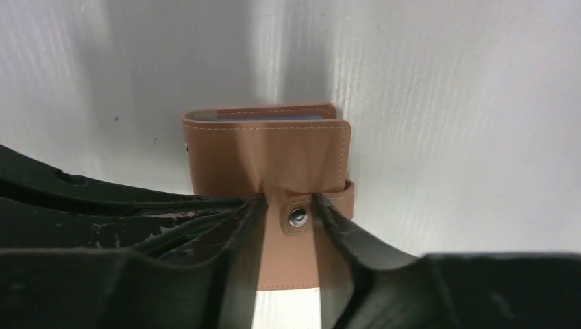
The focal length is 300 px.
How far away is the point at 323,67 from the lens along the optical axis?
13.7 cm

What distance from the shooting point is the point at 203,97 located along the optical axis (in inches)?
5.59

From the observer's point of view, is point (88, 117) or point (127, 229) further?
point (88, 117)

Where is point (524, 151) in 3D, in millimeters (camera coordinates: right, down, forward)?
(129, -8, 161)

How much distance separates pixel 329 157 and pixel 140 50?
0.098m

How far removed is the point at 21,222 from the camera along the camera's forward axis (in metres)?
0.062

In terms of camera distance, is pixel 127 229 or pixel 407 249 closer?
pixel 127 229

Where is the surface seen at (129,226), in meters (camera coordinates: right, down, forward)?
(-0.049, 0.019, 0.091)

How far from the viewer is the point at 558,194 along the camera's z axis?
0.174m

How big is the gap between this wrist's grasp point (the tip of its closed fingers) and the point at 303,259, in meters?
0.039

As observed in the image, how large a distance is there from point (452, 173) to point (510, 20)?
0.078 m

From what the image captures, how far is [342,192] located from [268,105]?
0.057 metres

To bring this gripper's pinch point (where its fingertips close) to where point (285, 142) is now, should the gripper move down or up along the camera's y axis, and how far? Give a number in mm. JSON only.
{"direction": "up", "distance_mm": 27}

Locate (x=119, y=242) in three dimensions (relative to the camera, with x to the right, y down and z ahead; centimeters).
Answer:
(-4.8, 2.2, 8.3)

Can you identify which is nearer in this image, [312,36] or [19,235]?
[19,235]

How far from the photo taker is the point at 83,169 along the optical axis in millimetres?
157

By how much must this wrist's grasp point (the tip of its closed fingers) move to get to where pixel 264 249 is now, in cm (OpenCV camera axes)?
(-1.1, 2.8, 0.8)

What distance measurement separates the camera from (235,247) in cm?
8.3

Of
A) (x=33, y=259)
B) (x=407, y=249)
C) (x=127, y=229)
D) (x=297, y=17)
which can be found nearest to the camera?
(x=33, y=259)

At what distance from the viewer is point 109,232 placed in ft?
0.273

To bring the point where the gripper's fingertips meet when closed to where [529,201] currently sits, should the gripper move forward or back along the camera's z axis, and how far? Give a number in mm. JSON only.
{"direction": "forward", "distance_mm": 27}

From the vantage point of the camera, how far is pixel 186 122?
0.131 m

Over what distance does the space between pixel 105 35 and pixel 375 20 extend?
0.387 feet

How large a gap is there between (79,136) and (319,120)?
12.1 centimetres

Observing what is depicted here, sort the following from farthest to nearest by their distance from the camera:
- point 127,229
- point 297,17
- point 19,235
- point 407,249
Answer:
1. point 407,249
2. point 297,17
3. point 127,229
4. point 19,235

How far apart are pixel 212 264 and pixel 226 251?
1.5 cm

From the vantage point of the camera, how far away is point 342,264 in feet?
0.242
